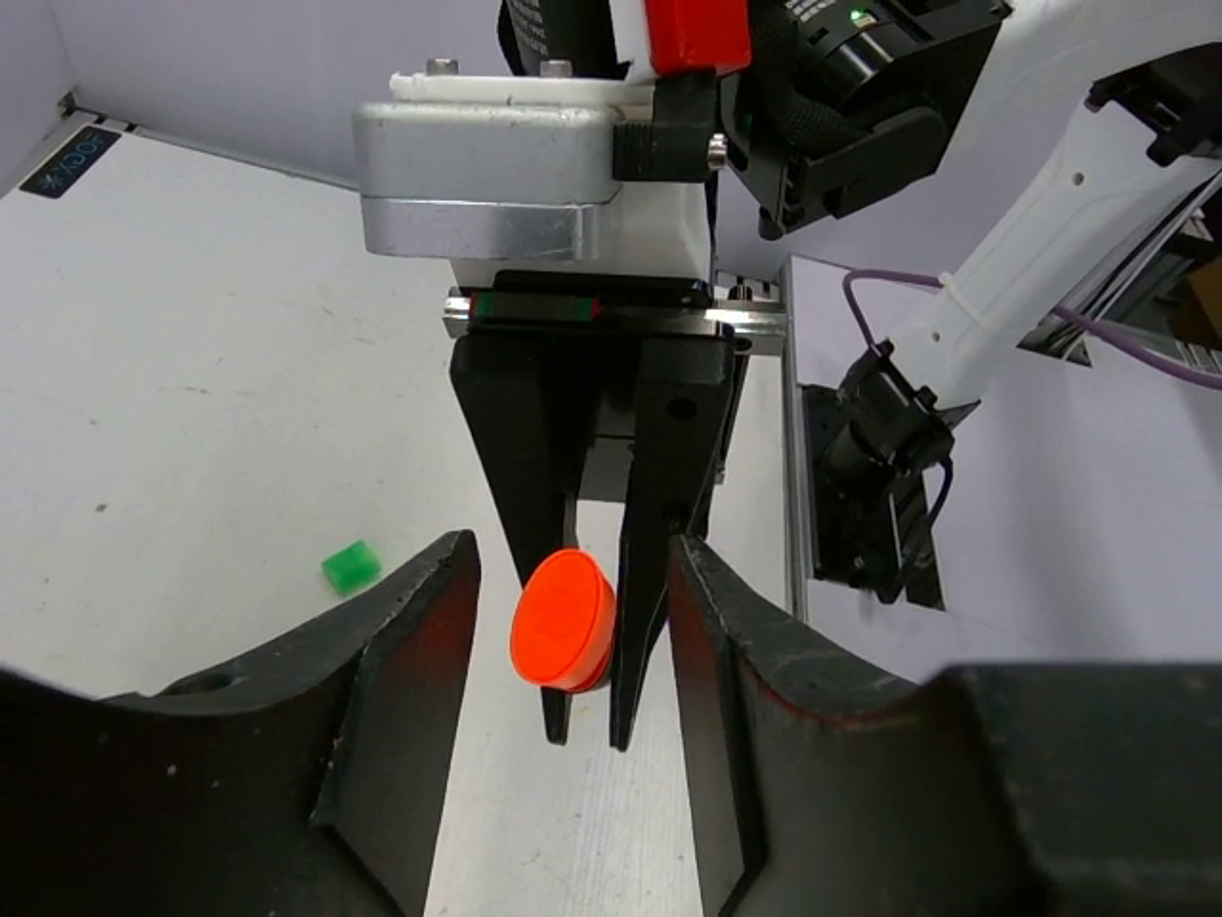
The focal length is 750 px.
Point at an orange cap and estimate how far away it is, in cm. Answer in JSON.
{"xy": [562, 635], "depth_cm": 13.8}
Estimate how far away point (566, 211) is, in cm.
11.8
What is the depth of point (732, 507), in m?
0.607
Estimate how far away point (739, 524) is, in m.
0.599
